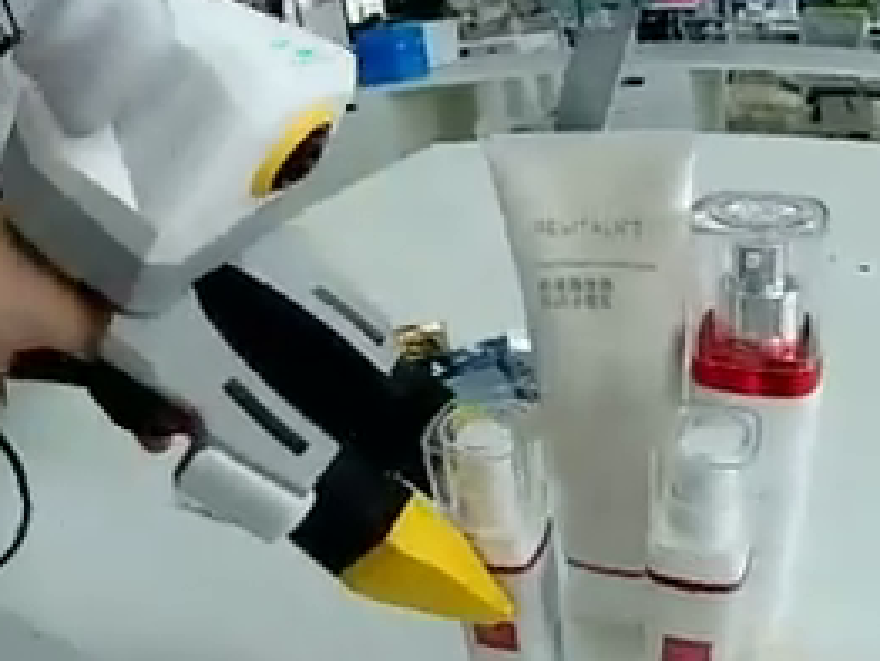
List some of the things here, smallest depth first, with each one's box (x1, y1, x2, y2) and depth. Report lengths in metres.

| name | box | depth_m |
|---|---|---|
| red and white bottle | [689, 191, 830, 638] | 0.183 |
| white cosmetic tube | [487, 131, 692, 624] | 0.192 |
| gray mesh chair | [554, 27, 635, 131] | 1.971 |
| blue box | [353, 23, 430, 87] | 2.537 |

